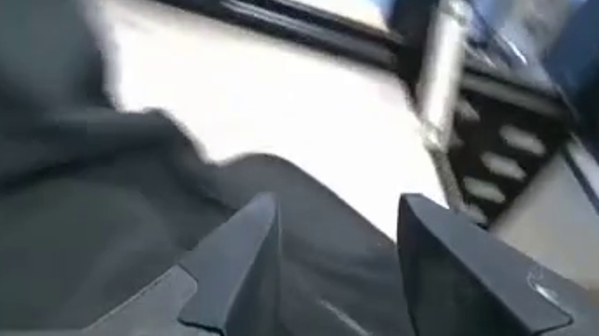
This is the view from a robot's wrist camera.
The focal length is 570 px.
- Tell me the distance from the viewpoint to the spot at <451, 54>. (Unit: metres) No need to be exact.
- It's roughly 0.56 m from the lens.
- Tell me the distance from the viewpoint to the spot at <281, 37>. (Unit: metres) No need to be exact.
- It's roughly 0.59 m from the lens.
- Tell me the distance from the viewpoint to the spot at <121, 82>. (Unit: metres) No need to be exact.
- It's roughly 0.43 m from the lens.
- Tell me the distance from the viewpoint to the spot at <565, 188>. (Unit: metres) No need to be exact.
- It's roughly 2.56 m from the lens.
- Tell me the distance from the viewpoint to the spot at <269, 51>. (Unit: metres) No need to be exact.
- It's roughly 0.56 m from the lens.
